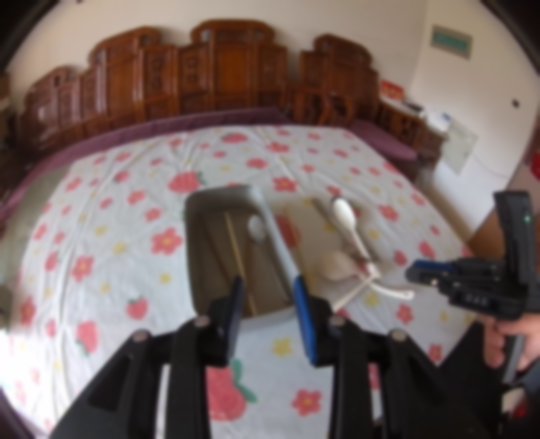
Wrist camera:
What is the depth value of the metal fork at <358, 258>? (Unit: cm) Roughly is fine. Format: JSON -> {"value_cm": 31}
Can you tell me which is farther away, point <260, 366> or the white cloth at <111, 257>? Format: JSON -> {"value": "white cloth at <111, 257>"}
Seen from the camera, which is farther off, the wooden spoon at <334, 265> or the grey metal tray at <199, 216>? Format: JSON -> {"value": "grey metal tray"}
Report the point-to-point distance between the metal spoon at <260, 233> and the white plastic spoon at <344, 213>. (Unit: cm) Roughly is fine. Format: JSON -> {"value_cm": 16}
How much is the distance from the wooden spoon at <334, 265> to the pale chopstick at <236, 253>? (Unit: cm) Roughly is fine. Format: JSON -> {"value_cm": 14}
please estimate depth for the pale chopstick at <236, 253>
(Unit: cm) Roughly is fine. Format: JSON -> {"value_cm": 30}
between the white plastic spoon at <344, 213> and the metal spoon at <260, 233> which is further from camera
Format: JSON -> {"value": "white plastic spoon"}
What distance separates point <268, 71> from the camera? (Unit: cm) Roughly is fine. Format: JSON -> {"value_cm": 102}
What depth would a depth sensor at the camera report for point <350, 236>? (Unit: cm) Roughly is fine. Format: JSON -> {"value_cm": 35}
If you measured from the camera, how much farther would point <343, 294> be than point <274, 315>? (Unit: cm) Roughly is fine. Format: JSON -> {"value_cm": 7}
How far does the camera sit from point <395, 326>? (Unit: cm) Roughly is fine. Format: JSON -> {"value_cm": 24}
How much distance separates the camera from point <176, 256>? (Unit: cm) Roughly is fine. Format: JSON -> {"value_cm": 29}
